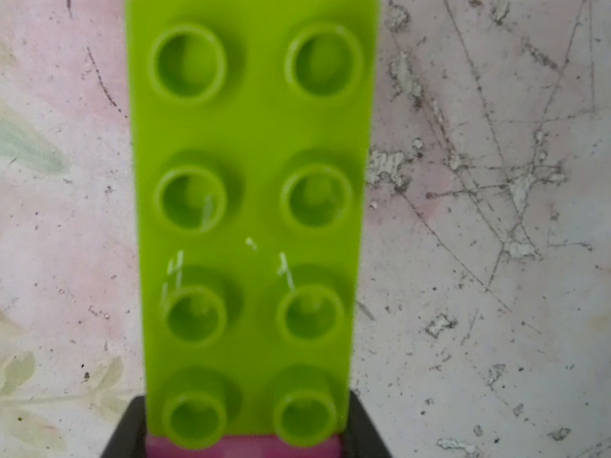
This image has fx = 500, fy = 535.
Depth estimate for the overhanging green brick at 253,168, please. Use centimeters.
~6.5 cm
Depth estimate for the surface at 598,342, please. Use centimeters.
~25.5 cm
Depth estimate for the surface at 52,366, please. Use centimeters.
~21.4 cm
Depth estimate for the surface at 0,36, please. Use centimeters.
~15.3 cm
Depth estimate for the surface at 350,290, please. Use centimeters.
~7.4 cm
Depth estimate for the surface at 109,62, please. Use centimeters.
~16.3 cm
